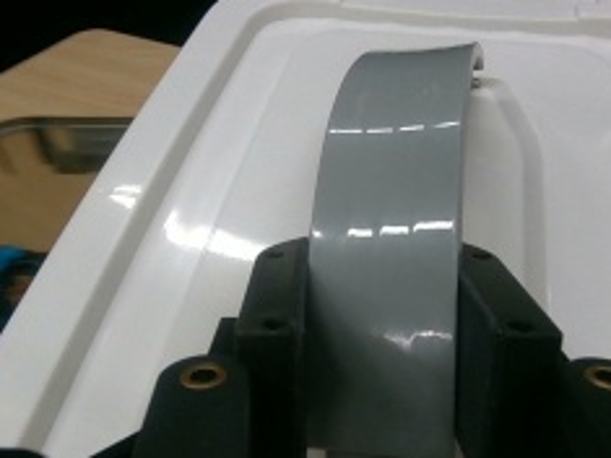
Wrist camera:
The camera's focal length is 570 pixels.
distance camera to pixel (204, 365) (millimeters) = 70
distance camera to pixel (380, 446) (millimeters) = 89
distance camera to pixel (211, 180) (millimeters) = 174
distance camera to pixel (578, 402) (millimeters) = 64
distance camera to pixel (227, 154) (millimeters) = 181
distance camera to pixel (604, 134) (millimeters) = 182
